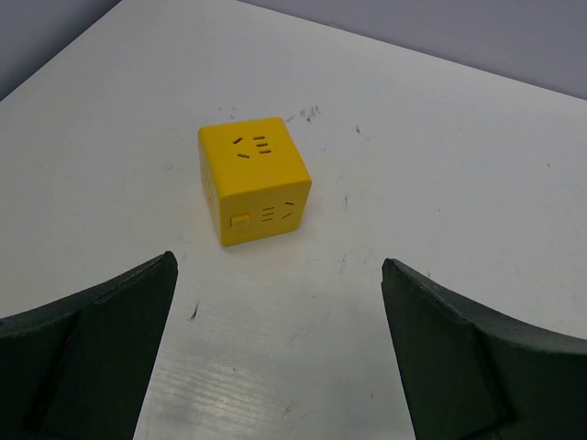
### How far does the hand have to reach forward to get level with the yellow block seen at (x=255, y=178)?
About 7.4 centimeters

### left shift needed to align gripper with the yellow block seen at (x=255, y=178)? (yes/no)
Yes

